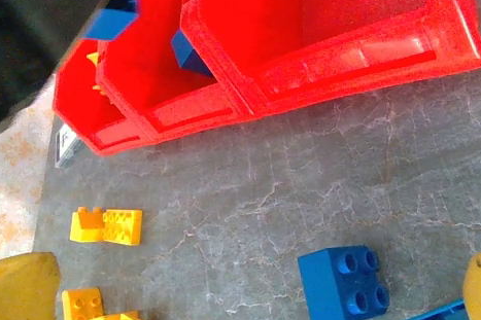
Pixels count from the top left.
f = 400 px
horizontal and vertical end effector correction for the blue lego: right 34 mm, then down 67 mm
the blue lego offset from fingertips along pointing direction: 56 mm
